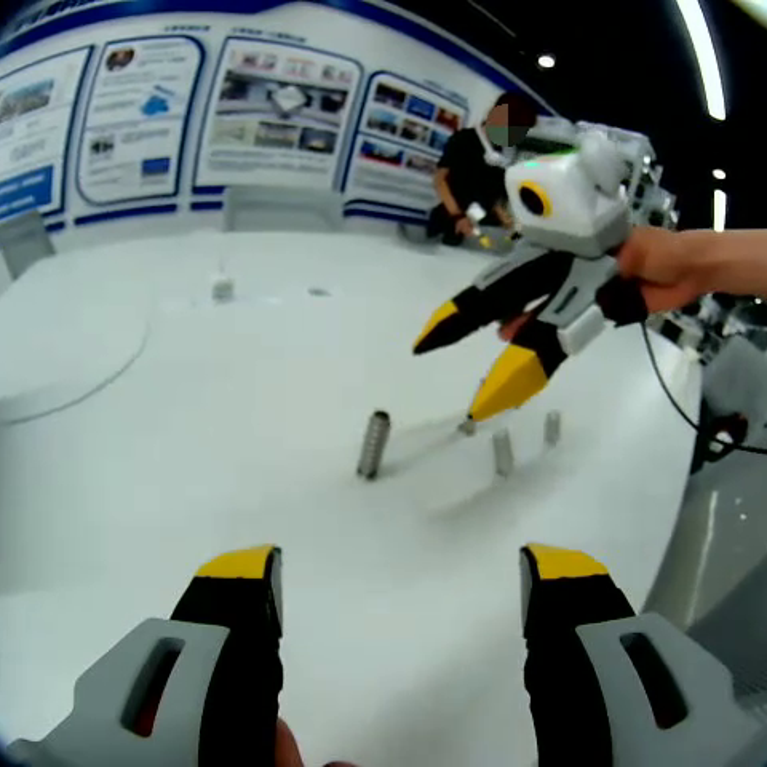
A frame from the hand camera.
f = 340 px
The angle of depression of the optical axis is 32°.
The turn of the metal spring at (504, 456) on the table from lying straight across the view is 80°.
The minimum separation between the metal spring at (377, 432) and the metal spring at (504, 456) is 107 millimeters.
